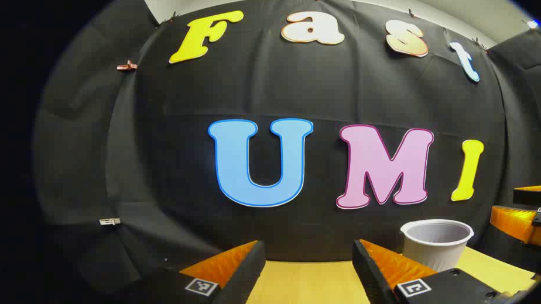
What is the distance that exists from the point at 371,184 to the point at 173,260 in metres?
0.811

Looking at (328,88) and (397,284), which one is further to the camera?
(328,88)

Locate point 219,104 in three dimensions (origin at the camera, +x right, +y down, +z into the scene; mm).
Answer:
(-154, -159, 527)

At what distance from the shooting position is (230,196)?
533 millimetres

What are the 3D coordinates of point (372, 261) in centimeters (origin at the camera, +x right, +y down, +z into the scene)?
(5.8, 7.7, 8.3)

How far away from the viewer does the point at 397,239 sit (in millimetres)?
483

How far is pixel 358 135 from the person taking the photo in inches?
18.73

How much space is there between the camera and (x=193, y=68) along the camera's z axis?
55.2cm

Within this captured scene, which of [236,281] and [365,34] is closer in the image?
[236,281]

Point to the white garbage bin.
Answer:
[437,242]

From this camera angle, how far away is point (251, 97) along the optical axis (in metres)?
0.514

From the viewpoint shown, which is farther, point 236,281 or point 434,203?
point 434,203

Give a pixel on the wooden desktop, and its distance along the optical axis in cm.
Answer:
(307, 295), 40.6 cm

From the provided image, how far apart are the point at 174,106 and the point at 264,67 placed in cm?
32.3

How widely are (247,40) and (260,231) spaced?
0.718 metres

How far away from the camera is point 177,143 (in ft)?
1.808

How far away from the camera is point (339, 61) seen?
0.482m

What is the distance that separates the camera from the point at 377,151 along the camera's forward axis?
47.0 cm

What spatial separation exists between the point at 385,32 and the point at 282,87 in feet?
1.573
